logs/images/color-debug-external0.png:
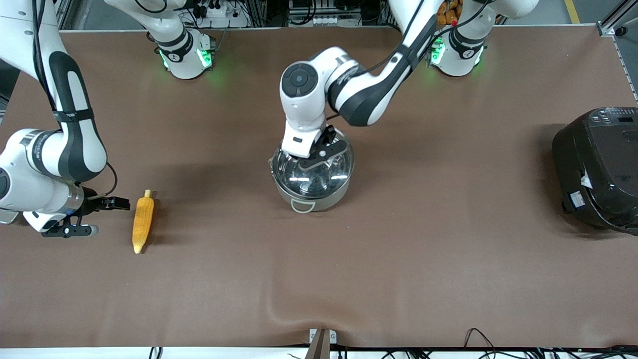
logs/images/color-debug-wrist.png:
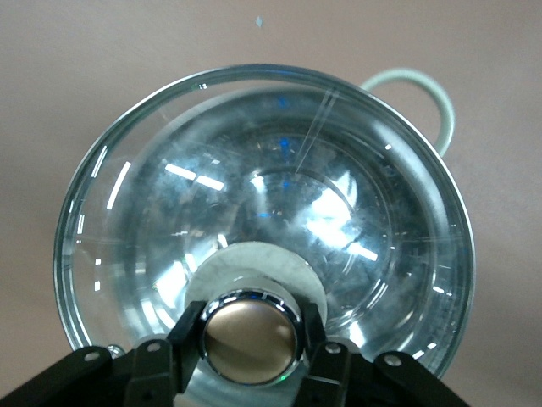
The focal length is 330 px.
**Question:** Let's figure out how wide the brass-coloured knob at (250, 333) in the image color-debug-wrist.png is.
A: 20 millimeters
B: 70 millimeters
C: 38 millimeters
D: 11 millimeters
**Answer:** C

